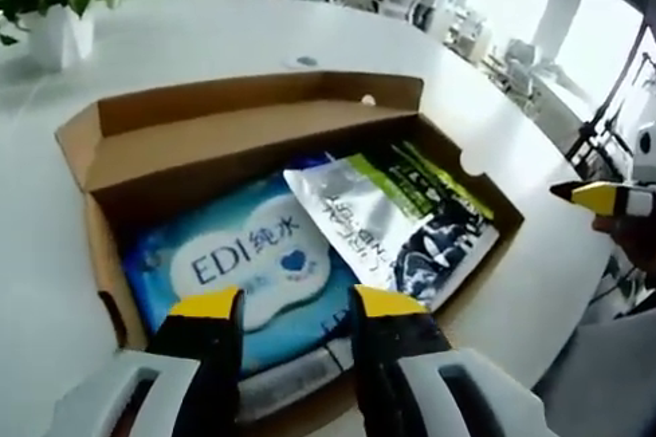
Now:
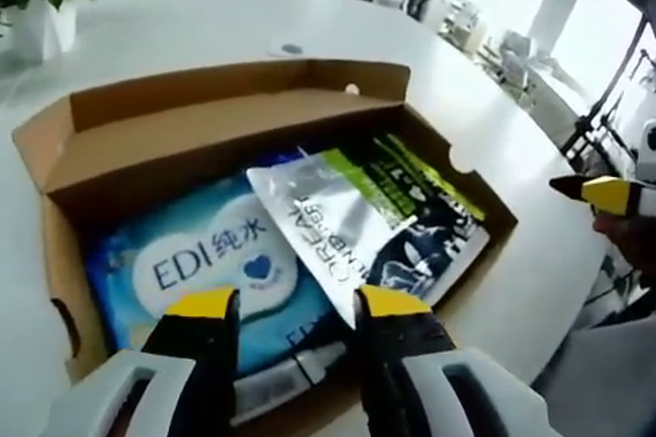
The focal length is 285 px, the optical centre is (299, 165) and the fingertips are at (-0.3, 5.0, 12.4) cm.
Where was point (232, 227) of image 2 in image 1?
[268, 225]
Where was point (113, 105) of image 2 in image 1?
[142, 111]
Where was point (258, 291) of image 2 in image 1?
[294, 282]
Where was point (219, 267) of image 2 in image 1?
[257, 261]
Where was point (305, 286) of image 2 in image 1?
[338, 276]
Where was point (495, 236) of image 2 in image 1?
[504, 233]
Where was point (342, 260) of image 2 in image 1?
[371, 252]
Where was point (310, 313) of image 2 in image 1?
[343, 301]
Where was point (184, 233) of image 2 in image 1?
[221, 232]
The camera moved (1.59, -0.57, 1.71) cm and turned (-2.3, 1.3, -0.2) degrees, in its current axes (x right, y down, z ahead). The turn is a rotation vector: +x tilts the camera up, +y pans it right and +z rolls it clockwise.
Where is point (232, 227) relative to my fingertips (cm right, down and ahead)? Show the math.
Match in image 1: (268, 225)
Lens distortion: small
Without the rotation = (268, 225) rotated by (2.3, -1.3, 0.2) degrees = (262, 213)
Shift in x = 262 - 232 = 30 px
Pixels from centre = 262 - 299 = -37 px
Depth = (focal length * move right - pixels from centre * move ahead) / shift = (285 * 1.59 - (-37) * 1.71) / 30 = (453.15 - (-63.27)) / 30 = 516.42 / 30 = 17.2 cm
Right of the camera ~ -4.2 cm
Down from the camera ~ 3.9 cm
From the fingertips = (right, down, depth) - fingertips = (-4.2, 3.9, 17.2) - (-0.3, 5.0, 12.4) = (-3.9, -1.1, 4.8) cm
Is that point where the fingertips would close? no
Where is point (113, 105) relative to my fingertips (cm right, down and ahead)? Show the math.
Match in image 1: (142, 111)
Lens distortion: too large to triangulate
Depth ~ 24.0 cm
Right of the camera ~ -18.9 cm
Down from the camera ~ -6.1 cm
From the fingertips = (right, down, depth) - fingertips = (-18.9, -6.1, 24.0) - (-0.3, 5.0, 12.4) = (-18.6, -11.1, 11.6) cm
Is that point where the fingertips would close? no
